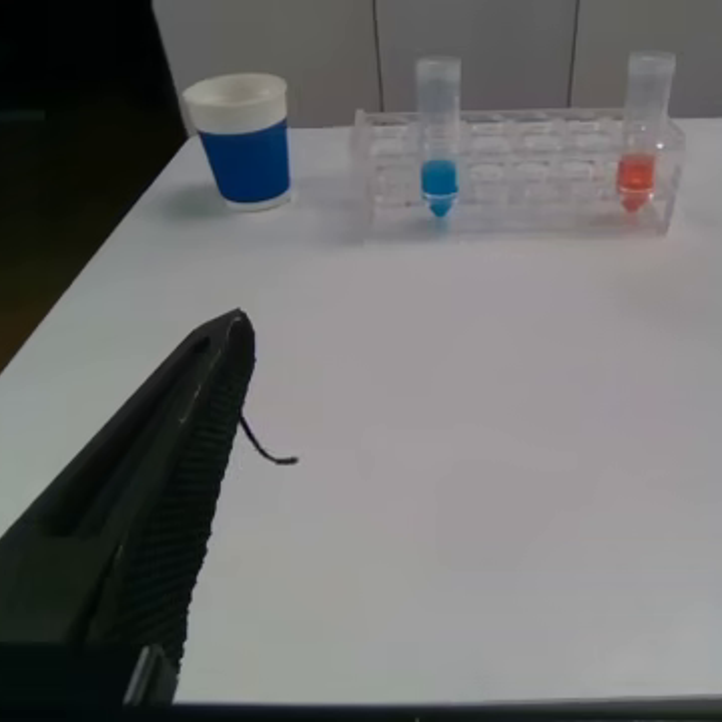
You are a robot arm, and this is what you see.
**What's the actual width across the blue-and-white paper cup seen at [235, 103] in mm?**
63mm

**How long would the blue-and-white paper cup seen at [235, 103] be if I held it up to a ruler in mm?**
108mm

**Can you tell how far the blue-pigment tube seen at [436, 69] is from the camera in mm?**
454mm

